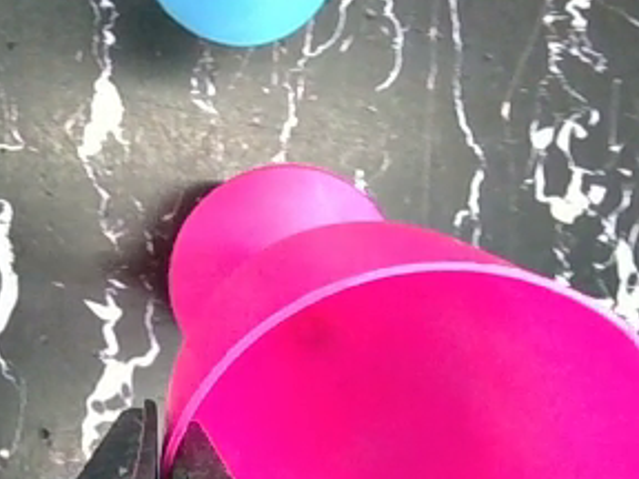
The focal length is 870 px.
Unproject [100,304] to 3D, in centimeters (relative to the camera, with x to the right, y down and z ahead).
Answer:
(-7.9, 2.4, 31.0)

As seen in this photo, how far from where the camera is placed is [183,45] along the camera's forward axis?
12.46 inches

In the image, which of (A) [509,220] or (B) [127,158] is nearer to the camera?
(B) [127,158]

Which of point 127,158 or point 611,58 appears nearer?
point 127,158

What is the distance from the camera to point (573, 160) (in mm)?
374

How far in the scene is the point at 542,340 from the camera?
15.9cm

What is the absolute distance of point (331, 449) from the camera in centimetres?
19.4

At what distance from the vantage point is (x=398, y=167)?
347mm

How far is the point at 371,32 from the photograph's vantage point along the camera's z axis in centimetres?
34.1

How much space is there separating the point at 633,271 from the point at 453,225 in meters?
0.085

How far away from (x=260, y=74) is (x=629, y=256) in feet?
0.568

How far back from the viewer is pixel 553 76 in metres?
0.368

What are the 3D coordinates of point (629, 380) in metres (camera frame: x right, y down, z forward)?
(0.048, 0.022, 0.143)

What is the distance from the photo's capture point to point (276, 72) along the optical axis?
0.329 metres

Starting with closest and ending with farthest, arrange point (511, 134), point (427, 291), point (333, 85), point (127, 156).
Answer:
point (427, 291), point (127, 156), point (333, 85), point (511, 134)

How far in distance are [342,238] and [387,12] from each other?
0.725 feet

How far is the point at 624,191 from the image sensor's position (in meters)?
0.382

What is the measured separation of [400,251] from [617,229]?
27.6 centimetres

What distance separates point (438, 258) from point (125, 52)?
215mm

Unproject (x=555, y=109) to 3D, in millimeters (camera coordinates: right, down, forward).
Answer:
(91, -50, 369)

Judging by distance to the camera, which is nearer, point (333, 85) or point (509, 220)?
point (333, 85)

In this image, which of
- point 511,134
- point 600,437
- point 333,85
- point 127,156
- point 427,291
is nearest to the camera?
point 600,437

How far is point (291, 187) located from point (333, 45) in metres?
0.080
